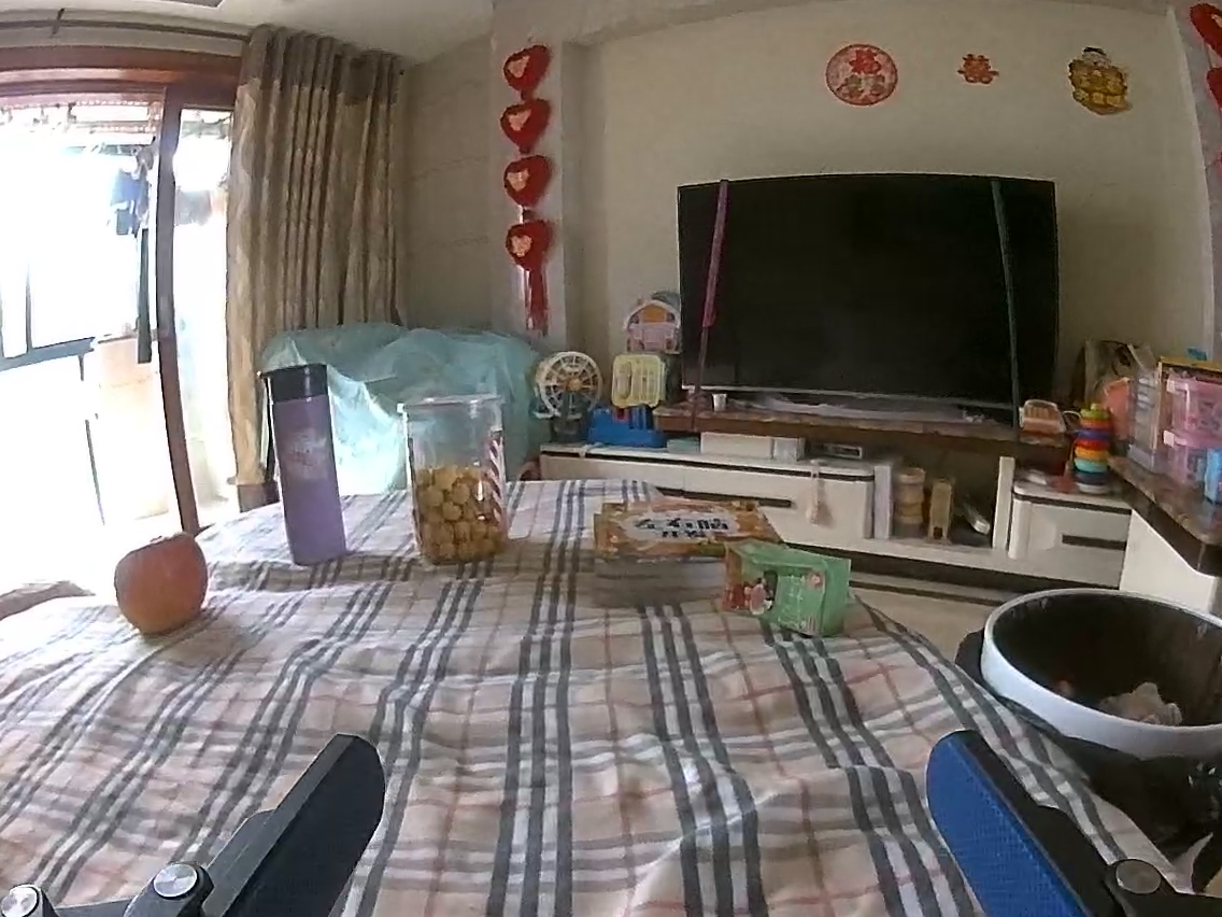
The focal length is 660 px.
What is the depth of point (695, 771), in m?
0.292
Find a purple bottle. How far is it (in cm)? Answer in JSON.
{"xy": [301, 420], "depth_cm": 56.0}
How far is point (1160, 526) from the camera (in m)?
0.912
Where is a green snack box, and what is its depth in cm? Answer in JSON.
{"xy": [797, 590], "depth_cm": 42.3}
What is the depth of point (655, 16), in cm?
186.2
